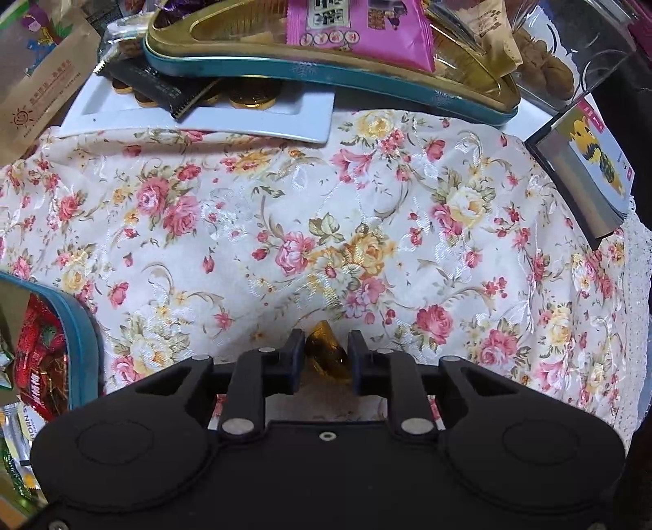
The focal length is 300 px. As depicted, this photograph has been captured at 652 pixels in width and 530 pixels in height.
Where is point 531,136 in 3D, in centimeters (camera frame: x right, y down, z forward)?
(19.2, -12.2, 22.3)

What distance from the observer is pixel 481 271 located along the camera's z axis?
187 mm

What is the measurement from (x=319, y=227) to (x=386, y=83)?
0.105 meters

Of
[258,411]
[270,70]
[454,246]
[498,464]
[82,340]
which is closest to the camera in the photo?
[498,464]

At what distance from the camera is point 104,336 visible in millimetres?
151

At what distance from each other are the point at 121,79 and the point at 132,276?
0.524ft

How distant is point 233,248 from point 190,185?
0.166ft

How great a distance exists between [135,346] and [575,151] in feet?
1.195

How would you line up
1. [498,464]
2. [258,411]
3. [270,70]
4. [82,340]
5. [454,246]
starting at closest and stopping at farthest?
[498,464]
[258,411]
[82,340]
[270,70]
[454,246]

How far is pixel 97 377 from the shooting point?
0.459ft

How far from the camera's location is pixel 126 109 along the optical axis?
0.178m

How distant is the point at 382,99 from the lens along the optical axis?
187mm

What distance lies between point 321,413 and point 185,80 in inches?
8.91

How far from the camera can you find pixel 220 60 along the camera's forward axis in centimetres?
14.4

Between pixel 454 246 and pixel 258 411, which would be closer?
pixel 258 411

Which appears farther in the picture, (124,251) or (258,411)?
(124,251)

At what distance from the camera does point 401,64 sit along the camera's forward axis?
16.7 centimetres

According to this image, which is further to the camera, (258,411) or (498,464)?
(258,411)

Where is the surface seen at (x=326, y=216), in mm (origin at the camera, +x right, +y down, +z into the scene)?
(-2, -29, 180)

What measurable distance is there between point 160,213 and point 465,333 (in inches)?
8.23

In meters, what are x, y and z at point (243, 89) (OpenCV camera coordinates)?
(-0.060, -0.123, 0.182)

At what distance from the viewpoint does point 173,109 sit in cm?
15.9

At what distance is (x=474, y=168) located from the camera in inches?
7.68
